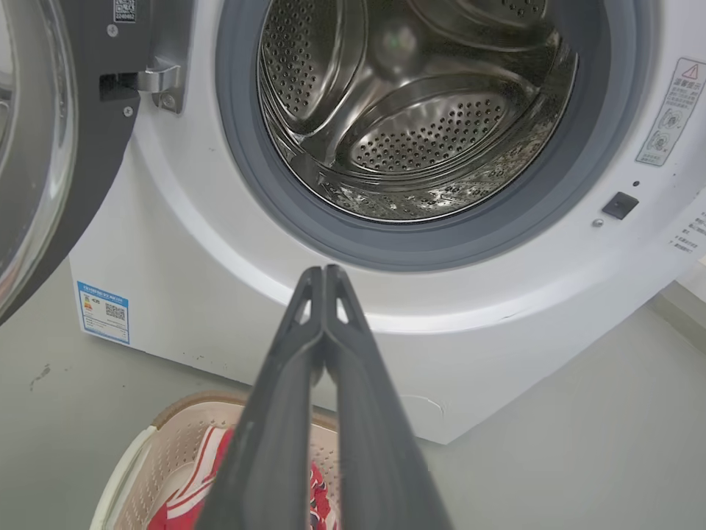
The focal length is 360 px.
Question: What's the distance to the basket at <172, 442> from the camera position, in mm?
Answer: Roughly 397 millimeters.

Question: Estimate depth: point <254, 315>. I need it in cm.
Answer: Roughly 44.4 centimeters.

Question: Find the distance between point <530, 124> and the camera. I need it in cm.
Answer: Roughly 63.9 centimeters.

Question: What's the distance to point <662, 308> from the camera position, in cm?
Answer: Roughly 140.9 centimeters.

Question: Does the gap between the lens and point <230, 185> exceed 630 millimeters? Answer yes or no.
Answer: No.

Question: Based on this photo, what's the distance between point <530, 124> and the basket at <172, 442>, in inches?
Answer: Roughly 28.3 inches.

